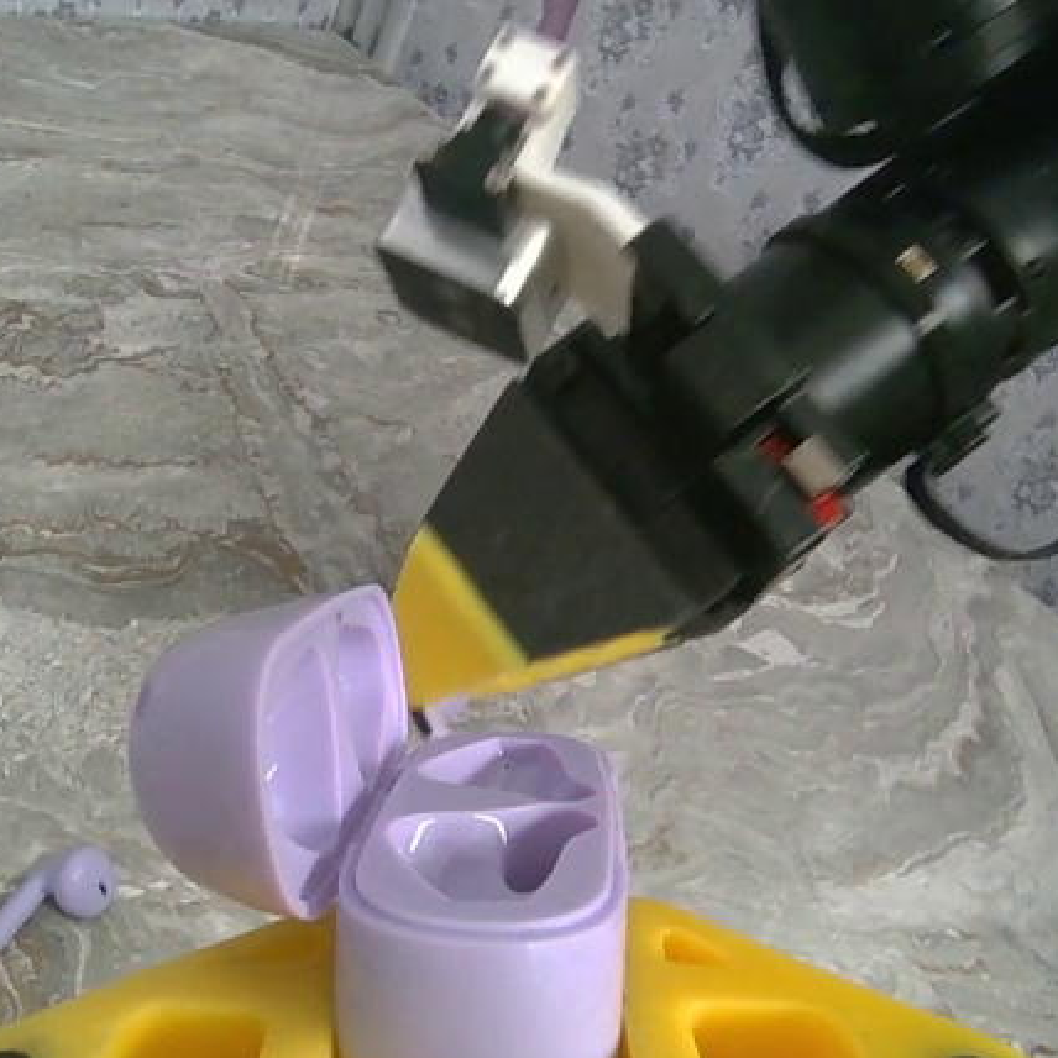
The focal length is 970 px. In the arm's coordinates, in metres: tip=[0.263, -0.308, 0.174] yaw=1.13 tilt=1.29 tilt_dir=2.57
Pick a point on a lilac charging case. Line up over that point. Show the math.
Lilac charging case: pixel (478, 970)
Going straight down, the gripper lands at: (483, 959)
Offset right in the picture: about -0.012 m
Offset up in the picture: about -0.016 m
Picture right, in the arm's axes = (cos(yaw), sin(yaw)) = (cos(1.13), sin(1.13)) = (0.427, 0.904)
Picture up, in the arm's axes = (-sin(yaw), cos(yaw)) = (-0.904, 0.427)
Move = offset right * picture right + offset up * picture up = -0.012 * (0.427, 0.904) + (-0.016) * (-0.904, 0.427) = (0.009, -0.018) m
New position = tip + move = (0.263, -0.308) + (0.009, -0.018) = (0.272, -0.326) m
Length of the move = sqrt(0.009^2 + (-0.018)^2) = 0.02012 m
Already lined up (within 0.02 m)? 0.02012 >= 0.02, so no
